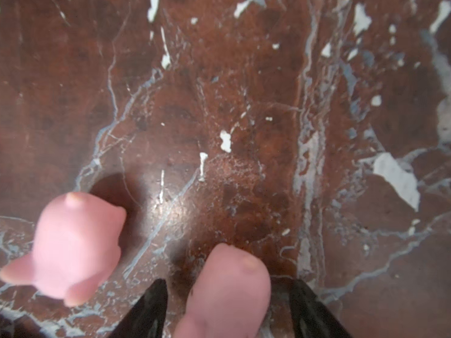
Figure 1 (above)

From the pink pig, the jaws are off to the right as seen in the photo.
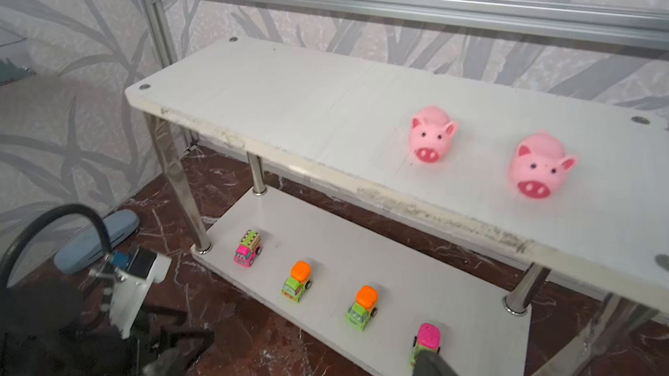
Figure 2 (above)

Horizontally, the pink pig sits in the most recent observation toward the right.
